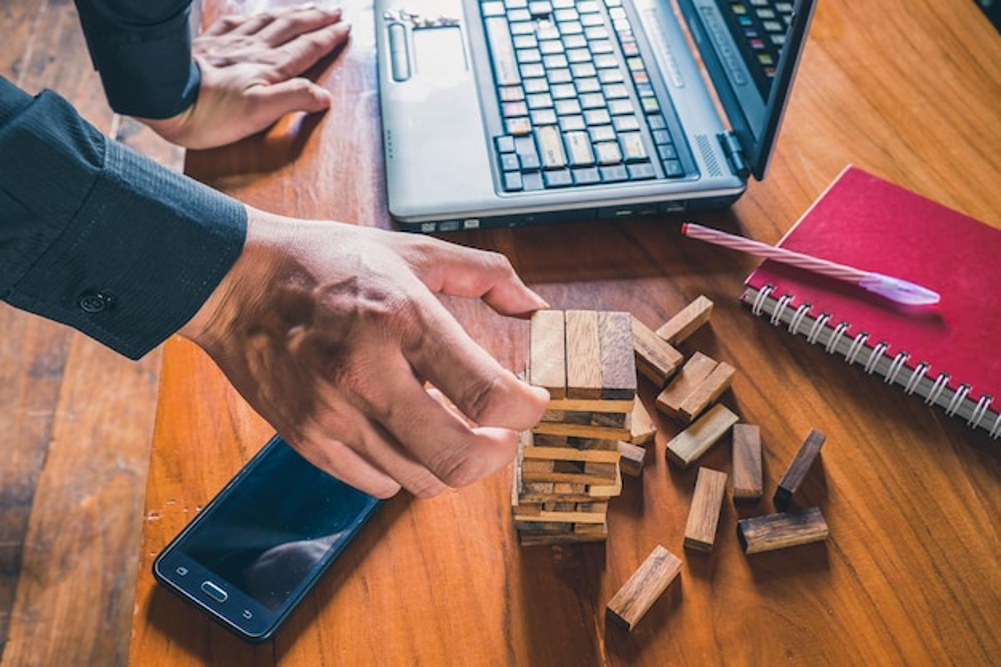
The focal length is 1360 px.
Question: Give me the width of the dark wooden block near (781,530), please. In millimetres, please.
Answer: 18 millimetres

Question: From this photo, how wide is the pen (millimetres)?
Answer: 8 millimetres

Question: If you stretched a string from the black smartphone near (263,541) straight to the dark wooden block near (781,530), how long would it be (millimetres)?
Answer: 268 millimetres

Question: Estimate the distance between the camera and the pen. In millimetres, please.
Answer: 800 millimetres

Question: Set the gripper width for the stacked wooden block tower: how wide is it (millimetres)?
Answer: 51 millimetres

